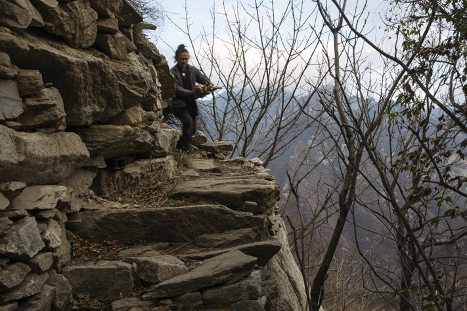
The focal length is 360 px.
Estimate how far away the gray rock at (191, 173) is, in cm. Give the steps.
Endpoints: (181, 173), (199, 173)
Physical size ~ 25.6 cm
Size in pixels = 199 - 181 = 18 px
Distance from the camera = focal length * physical size / size in pixels = 360 * 25.6 / 18 = 512.0 cm
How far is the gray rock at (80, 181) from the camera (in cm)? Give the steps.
Endpoints: (68, 191), (97, 169)
Physical size ~ 35.2 cm
Size in pixels = sqrt((97 - 68)**2 + (191 - 169)**2) = 36 px
Distance from the camera = focal length * physical size / size in pixels = 360 * 35.2 / 36 = 352.0 cm
